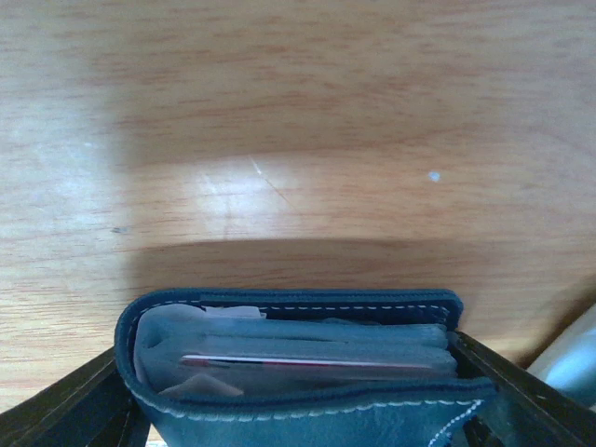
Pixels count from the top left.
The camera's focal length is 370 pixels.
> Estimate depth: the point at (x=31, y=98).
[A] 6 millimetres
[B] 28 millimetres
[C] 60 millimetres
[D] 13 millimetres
C
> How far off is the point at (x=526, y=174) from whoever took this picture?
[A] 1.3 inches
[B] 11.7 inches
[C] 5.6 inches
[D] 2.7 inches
D
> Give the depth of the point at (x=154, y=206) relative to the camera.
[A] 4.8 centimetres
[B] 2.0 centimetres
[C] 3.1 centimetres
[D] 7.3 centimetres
D
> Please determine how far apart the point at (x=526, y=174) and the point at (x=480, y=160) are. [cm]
1.0 centimetres
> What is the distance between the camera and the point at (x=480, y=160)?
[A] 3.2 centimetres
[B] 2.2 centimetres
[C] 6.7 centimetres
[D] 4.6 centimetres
C
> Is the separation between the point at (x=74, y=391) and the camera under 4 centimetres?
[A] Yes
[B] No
B
